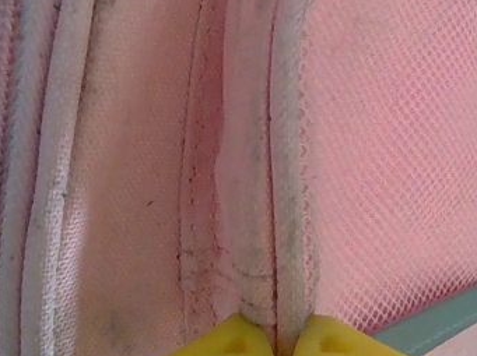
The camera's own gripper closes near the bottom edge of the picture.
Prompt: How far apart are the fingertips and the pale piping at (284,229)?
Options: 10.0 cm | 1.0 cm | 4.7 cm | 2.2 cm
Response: 2.2 cm

